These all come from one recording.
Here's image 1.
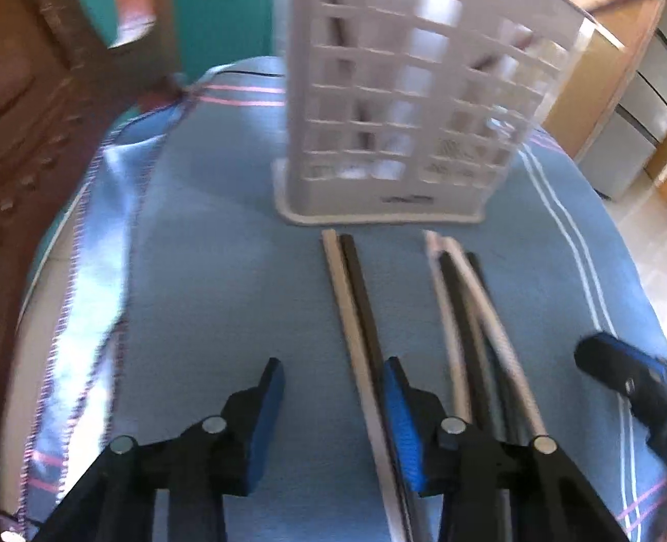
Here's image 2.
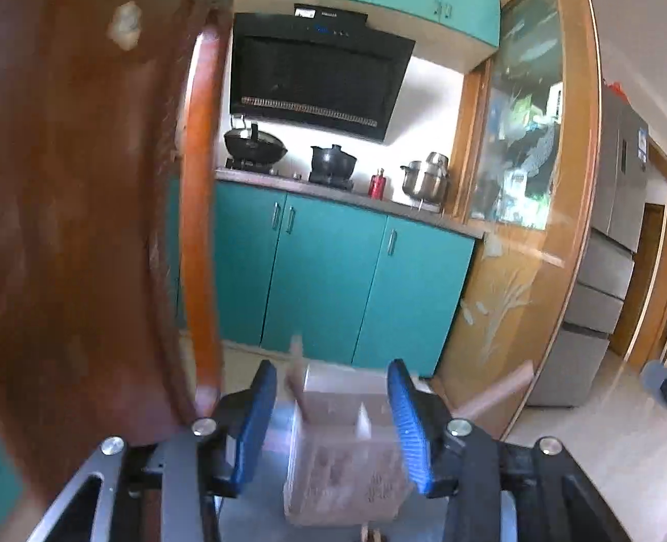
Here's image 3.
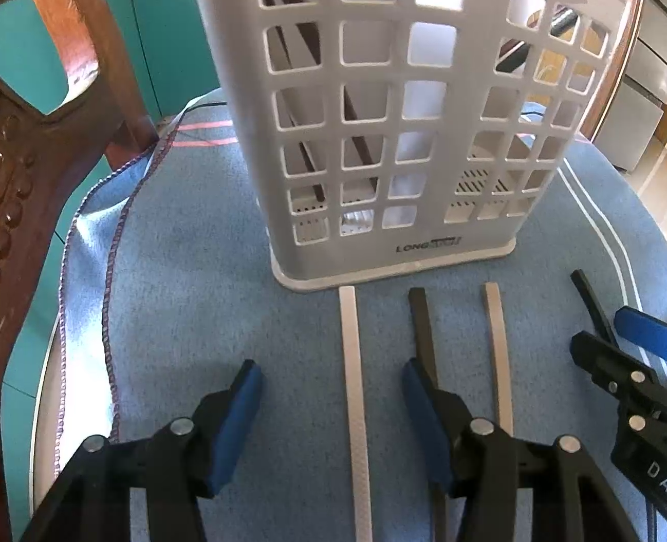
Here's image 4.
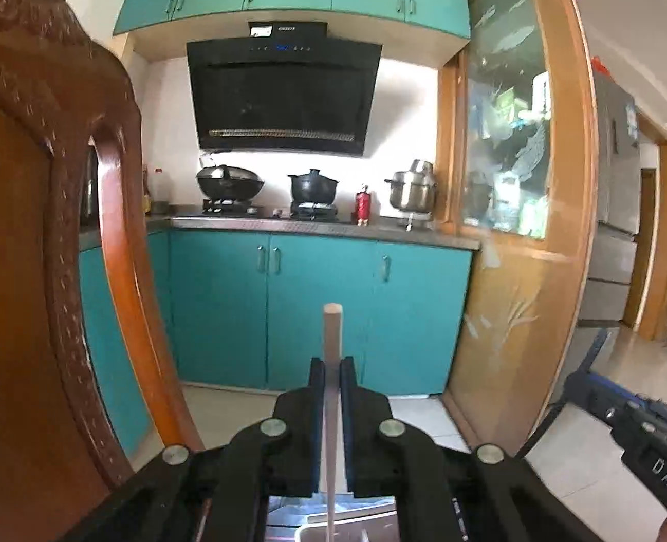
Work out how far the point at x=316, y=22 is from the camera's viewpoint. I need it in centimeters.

117.4

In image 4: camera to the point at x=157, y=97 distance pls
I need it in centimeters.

144.6

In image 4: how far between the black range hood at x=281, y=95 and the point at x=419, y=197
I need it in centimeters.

84.8

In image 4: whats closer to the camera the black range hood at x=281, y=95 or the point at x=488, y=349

point at x=488, y=349

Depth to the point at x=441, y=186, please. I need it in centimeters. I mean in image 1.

15.7

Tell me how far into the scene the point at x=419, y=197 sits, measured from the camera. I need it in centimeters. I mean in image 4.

151.8

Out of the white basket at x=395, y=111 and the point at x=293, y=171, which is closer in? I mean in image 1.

white basket at x=395, y=111

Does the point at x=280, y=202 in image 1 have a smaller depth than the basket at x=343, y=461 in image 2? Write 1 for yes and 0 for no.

1

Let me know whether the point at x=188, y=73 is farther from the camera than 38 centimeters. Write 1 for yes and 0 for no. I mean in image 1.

1

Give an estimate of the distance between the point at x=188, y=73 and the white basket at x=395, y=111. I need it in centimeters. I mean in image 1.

124.6

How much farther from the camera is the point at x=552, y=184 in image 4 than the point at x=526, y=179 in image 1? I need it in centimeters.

55.9

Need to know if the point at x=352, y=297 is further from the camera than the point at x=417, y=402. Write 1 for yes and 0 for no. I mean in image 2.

1

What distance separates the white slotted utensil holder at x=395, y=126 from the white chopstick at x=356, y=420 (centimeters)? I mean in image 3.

9.6

